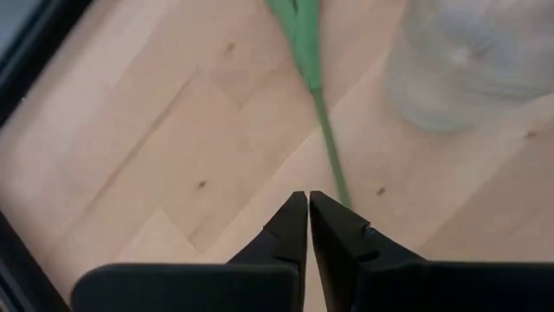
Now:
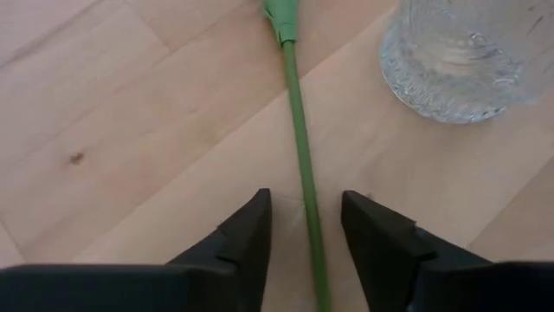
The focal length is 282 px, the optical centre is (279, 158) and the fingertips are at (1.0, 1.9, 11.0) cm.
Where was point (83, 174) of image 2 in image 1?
[208, 193]
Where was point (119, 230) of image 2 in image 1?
[234, 226]
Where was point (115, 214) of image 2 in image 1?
[230, 217]
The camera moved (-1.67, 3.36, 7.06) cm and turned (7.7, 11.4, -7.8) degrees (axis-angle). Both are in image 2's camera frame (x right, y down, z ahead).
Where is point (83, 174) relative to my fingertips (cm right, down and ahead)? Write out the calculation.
Same point in image 1: (208, 193)
Lens distortion: small
With the camera's turn undone = (208, 193) rotated by (-7.7, -11.4, 7.8) degrees = (134, 221)
Parallax in x = 134 - 83 = 51 px
Pixels from centre = 134 - 279 = -145 px
Depth = (focal length × move right - pixels from centre × move ahead) / parallax = (282 × (-1.67) - (-145) × 7.06) / 51 = (-470.94 - (-1023.7)) / 51 = 552.76 / 51 = 10.8 cm
Right of the camera = (x - centre x) × depth / focal length = (83 - 279) × 10.8 / 282 = -7.5 cm
Down from the camera = (y - centre y) × depth / focal length = (174 - 158) × 10.8 / 282 = 0.6 cm
From the fingertips = (right, down, depth) - fingertips = (-7.5, 0.6, 10.8) - (1.0, 1.9, 11.0) = (-8.5, -1.3, -0.2) cm
Between the fingers? no
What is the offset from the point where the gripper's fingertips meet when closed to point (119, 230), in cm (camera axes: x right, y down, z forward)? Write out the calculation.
Same point in image 1: (234, 226)
Lens distortion: small
With the camera's turn undone = (234, 226) rotated by (-7.7, -11.4, 7.8) degrees = (158, 261)
Parallax in x = 158 - 119 = 39 px
Pixels from centre = 158 - 279 = -121 px
Depth = (focal length × move right - pixels from centre × move ahead) / parallax = (282 × (-1.67) - (-121) × 7.06) / 39 = (-470.94 - (-854.26)) / 39 = 383.32 / 39 = 9.8 cm
Right of the camera = (x - centre x) × depth / focal length = (119 - 279) × 9.8 / 282 = -5.6 cm
Down from the camera = (y - centre y) × depth / focal length = (230 - 158) × 9.8 / 282 = 2.5 cm
From the fingertips = (right, down, depth) - fingertips = (-5.6, 2.5, 9.8) - (1.0, 1.9, 11.0) = (-6.6, 0.6, -1.2) cm
Between the fingers? no
